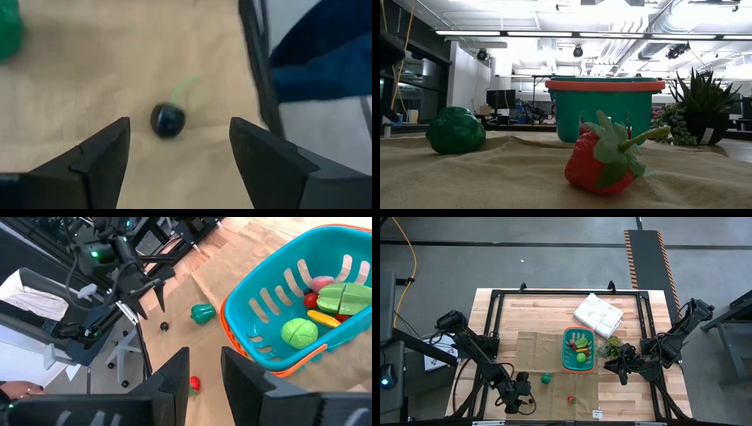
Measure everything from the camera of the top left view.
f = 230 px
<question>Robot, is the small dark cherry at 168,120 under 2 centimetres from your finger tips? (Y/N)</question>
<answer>N</answer>
